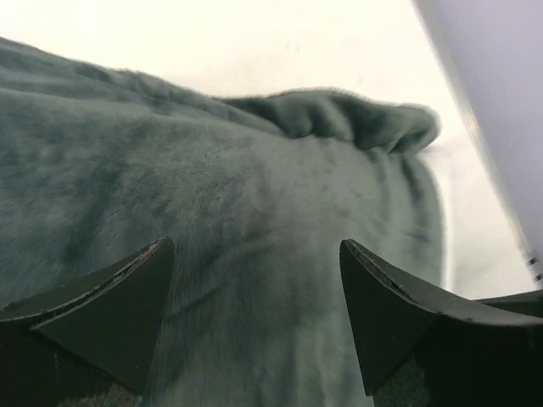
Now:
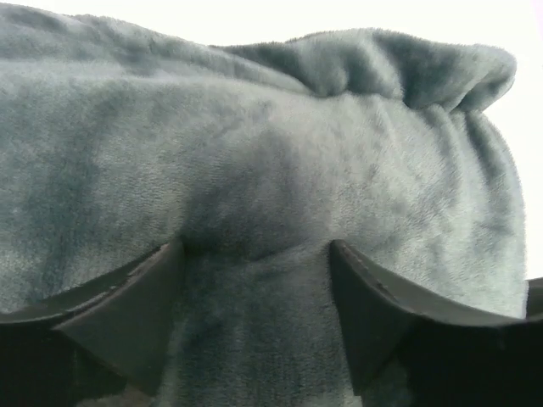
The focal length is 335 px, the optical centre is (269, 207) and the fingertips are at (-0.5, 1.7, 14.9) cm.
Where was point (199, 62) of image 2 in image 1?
[203, 108]
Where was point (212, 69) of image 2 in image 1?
[212, 114]
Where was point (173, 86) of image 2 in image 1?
[184, 121]
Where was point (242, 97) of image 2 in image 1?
[231, 130]
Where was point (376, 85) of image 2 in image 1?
[331, 131]
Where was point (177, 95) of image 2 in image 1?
[187, 127]
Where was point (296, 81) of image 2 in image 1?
[274, 125]
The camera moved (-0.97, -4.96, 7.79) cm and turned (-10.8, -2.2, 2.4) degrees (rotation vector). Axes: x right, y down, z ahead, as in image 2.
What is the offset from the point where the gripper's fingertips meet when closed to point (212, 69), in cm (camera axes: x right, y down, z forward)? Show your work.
Same point in image 1: (212, 114)
Lens distortion: small
Corrected for the turn = (212, 114) rotated by (10.8, 2.2, -2.4) degrees = (216, 45)
Shift in y = 45 - 69 = -24 px
Pixels from centre = 45 - 207 = -162 px
Depth = (focal length * move down - pixels from centre * move ahead) / shift = (335 * (-4.96) - (-162) * 7.79) / (-24) = (-1661.6 - (-1261.98)) / (-24) = -399.62 / (-24) = 16.7 cm
Right of the camera = (x - centre x) * depth / focal length = (212 - 269) * 16.7 / 335 = -2.8 cm
Down from the camera = (y - centre y) * depth / focal length = (69 - 207) * 16.7 / 335 = -6.9 cm
Offset = (right, down, depth) - fingertips = (-2.8, -6.9, 16.7) - (-0.5, 1.7, 14.9) = (-2.3, -8.6, 1.8) cm
Would the fingertips close on that exact spot? no
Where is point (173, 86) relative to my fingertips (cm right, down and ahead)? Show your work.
Same point in image 1: (184, 121)
Lens distortion: small
Corrected for the turn = (184, 121) rotated by (10.8, 2.2, -2.4) degrees = (187, 54)
Shift in y = 54 - 86 = -32 px
Pixels from centre = 54 - 207 = -153 px
Depth = (focal length * move down - pixels from centre * move ahead) / shift = (335 * (-4.96) - (-153) * 7.79) / (-32) = (-1661.6 - (-1191.87)) / (-32) = -469.73 / (-32) = 14.7 cm
Right of the camera = (x - centre x) * depth / focal length = (173 - 269) * 14.7 / 335 = -4.2 cm
Down from the camera = (y - centre y) * depth / focal length = (86 - 207) * 14.7 / 335 = -5.3 cm
Offset = (right, down, depth) - fingertips = (-4.2, -5.3, 14.7) - (-0.5, 1.7, 14.9) = (-3.7, -7.0, -0.2) cm
Would the fingertips close on that exact spot? no
